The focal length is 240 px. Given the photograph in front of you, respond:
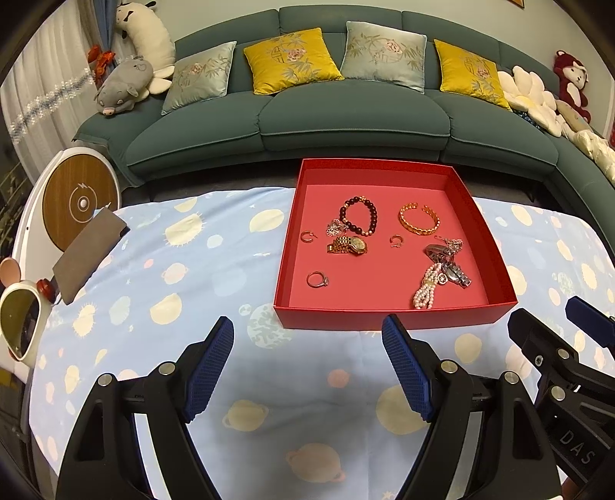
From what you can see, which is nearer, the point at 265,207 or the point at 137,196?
the point at 265,207

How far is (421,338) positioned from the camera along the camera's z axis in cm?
20.9

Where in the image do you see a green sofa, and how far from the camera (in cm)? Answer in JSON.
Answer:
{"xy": [346, 115], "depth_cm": 69.9}

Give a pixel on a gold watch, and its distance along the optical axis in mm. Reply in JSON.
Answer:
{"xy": [348, 244], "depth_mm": 273}

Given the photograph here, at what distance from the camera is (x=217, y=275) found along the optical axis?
0.279m

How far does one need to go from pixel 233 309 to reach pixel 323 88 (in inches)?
37.82

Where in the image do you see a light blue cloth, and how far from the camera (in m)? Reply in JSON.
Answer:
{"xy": [162, 292], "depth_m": 0.268}

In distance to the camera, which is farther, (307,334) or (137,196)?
(137,196)

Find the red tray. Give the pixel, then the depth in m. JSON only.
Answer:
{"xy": [365, 275], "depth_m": 0.262}

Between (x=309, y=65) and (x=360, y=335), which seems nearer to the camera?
(x=360, y=335)

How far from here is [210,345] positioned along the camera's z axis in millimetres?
86

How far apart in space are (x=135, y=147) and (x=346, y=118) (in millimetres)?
940

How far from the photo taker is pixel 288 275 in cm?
24.9

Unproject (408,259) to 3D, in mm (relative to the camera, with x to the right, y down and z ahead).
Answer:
(120, 0, 270)

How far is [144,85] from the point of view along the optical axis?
30.54 inches

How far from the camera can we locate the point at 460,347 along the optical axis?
0.196 m

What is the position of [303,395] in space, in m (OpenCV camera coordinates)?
(-0.005, 0.123, 0.190)

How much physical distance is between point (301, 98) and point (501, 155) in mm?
835

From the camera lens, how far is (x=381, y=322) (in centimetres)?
20.1

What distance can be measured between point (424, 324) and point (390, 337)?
0.421 ft

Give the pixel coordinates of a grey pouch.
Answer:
(87, 257)

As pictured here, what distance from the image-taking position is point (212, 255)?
0.301m

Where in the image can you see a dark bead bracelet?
[359, 215]
